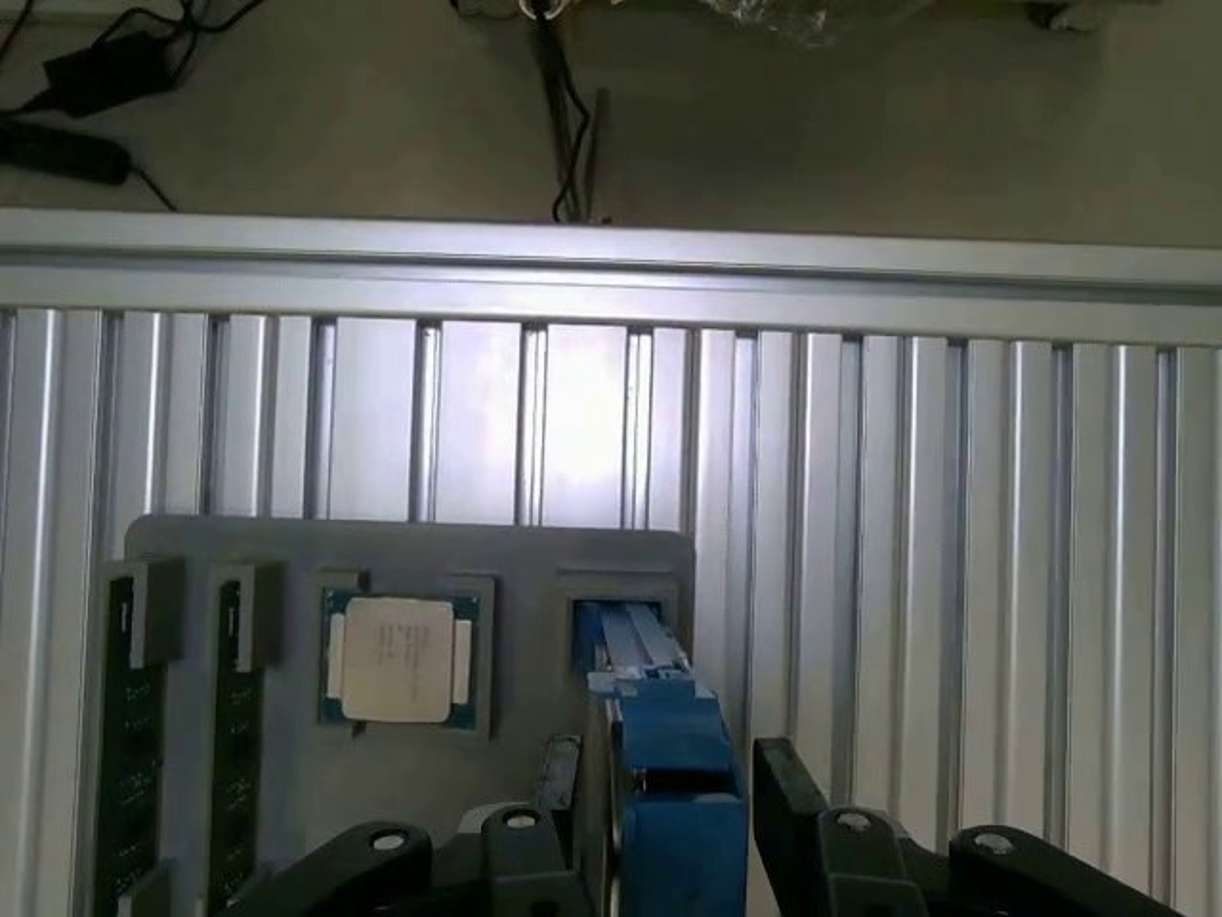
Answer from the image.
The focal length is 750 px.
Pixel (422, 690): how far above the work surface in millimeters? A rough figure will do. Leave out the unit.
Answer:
21
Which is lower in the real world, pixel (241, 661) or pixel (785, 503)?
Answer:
pixel (785, 503)
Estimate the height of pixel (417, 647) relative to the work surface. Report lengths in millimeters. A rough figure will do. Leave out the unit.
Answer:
21
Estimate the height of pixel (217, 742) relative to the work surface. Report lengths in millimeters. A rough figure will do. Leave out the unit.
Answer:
34
